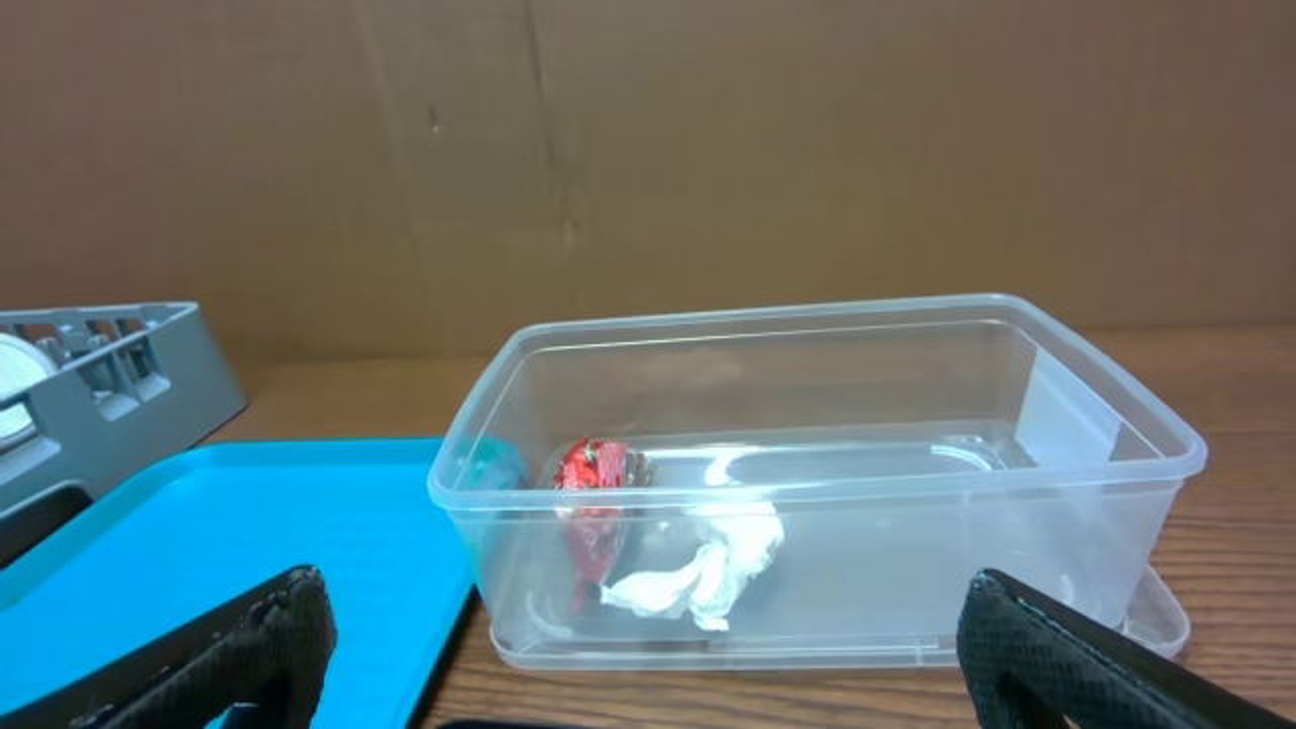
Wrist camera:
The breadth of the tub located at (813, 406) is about 29.0 centimetres.
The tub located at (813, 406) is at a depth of 44.2 centimetres.
